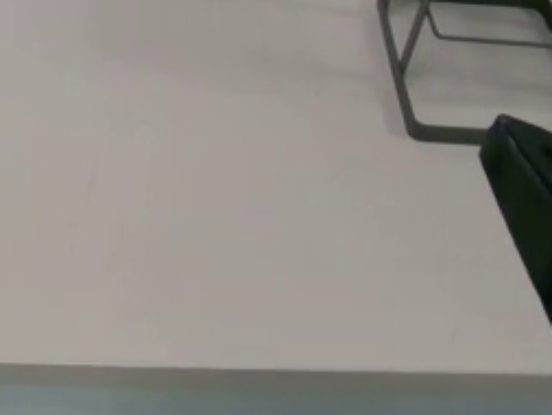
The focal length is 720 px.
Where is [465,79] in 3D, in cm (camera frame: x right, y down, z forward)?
(11.3, -7.8, 45.4)

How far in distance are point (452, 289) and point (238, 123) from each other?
0.144m

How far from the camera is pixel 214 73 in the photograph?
0.430m

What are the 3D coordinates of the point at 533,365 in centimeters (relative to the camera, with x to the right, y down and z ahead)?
(10.6, 6.6, 32.1)

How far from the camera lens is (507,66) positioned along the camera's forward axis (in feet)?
1.538

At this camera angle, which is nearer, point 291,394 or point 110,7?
point 291,394

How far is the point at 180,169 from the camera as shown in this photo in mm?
371

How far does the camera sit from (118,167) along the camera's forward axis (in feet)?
1.201

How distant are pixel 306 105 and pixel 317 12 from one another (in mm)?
102

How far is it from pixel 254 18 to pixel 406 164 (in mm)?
155

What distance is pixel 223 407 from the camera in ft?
1.093

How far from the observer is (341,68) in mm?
449

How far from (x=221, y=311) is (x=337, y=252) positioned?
0.218ft

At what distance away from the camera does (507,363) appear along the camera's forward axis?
31.9 cm

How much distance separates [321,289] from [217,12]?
230mm

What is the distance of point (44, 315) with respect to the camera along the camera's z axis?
0.979 feet

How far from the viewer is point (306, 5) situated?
0.494 m

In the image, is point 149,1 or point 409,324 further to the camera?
point 149,1

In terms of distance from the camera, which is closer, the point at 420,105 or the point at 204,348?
the point at 204,348

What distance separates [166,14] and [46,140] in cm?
14.2

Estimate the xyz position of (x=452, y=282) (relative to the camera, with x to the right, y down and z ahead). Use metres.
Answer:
(0.080, 0.035, 0.345)
